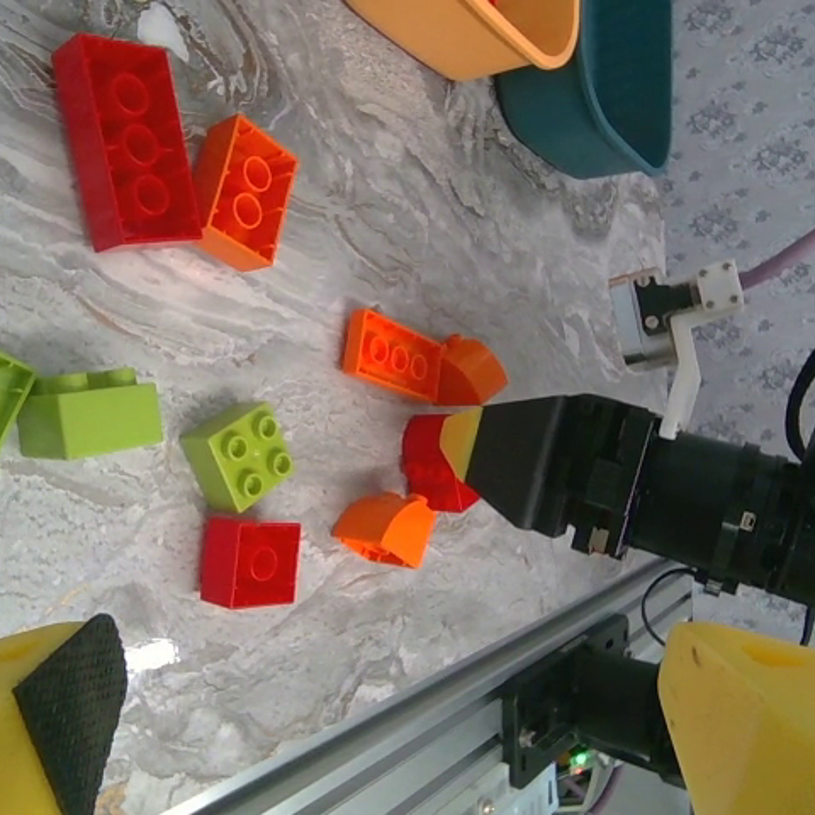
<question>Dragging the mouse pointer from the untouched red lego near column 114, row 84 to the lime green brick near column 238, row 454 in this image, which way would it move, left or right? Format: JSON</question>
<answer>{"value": "right"}</answer>
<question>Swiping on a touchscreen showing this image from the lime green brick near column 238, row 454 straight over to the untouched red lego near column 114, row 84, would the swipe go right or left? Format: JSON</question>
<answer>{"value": "left"}</answer>
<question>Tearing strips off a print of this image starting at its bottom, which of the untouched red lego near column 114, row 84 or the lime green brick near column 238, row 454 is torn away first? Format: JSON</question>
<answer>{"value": "the lime green brick"}</answer>
